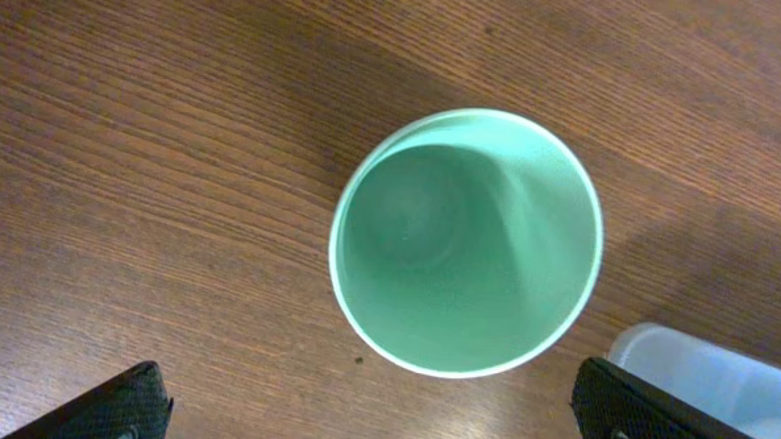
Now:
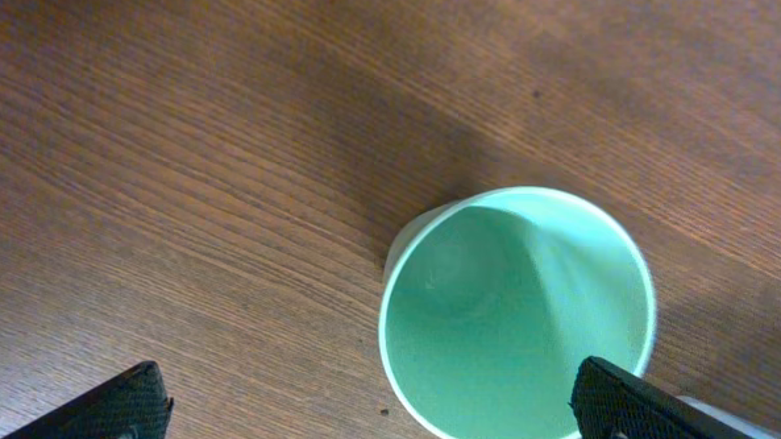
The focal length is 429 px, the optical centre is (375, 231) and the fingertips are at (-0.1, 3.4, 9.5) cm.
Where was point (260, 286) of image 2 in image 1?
[223, 245]
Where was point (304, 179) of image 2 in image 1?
[259, 133]
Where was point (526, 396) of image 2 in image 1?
[493, 322]
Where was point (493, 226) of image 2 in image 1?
[452, 167]
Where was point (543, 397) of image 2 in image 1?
[509, 325]
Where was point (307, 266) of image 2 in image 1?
[269, 222]
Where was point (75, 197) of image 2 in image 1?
[20, 166]
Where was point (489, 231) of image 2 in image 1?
[449, 174]
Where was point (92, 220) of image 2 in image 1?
[41, 189]
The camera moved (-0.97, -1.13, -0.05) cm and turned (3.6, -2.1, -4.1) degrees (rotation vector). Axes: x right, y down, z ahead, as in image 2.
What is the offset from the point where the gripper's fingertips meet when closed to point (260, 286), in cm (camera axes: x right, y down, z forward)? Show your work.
Same point in image 1: (223, 245)
Lens distortion: small
With the camera's turn undone = (223, 245) rotated by (-3.6, 2.1, 4.1) degrees = (238, 261)
Parallax in y = 261 - 286 = -25 px
Pixels from centre = 261 - 231 = 30 px
Depth = (focal length * move down - pixels from centre * move ahead) / parallax = (429 * (-1.13) - 30 * (-0.05)) / (-25) = (-484.77 - (-1.5)) / (-25) = -483.27 / (-25) = 19.3 cm
Right of the camera = (x - centre x) * depth / focal length = (260 - 375) * 19.3 / 429 = -5.2 cm
Down from the camera = (y - centre y) * depth / focal length = (286 - 231) * 19.3 / 429 = 2.5 cm
Offset = (right, down, depth) - fingertips = (-5.2, 2.5, 19.3) - (-0.1, 3.4, 9.5) = (-5.1, -0.9, 9.8) cm
Between the fingers? no
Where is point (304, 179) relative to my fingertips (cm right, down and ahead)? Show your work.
Same point in image 1: (259, 133)
Lens distortion: small
With the camera's turn undone = (259, 133) rotated by (-3.6, 2.1, 4.1) degrees = (283, 154)
Parallax in y = 154 - 179 = -25 px
Pixels from centre = 154 - 231 = -77 px
Depth = (focal length * move down - pixels from centre * move ahead) / parallax = (429 * (-1.13) - (-77) * (-0.05)) / (-25) = (-484.77 - 3.85) / (-25) = -488.62 / (-25) = 19.5 cm
Right of the camera = (x - centre x) * depth / focal length = (304 - 375) * 19.5 / 429 = -3.2 cm
Down from the camera = (y - centre y) * depth / focal length = (179 - 231) * 19.5 / 429 = -2.4 cm
Offset = (right, down, depth) - fingertips = (-3.2, -2.4, 19.5) - (-0.1, 3.4, 9.5) = (-3.1, -5.8, 10.0) cm
Between the fingers? no
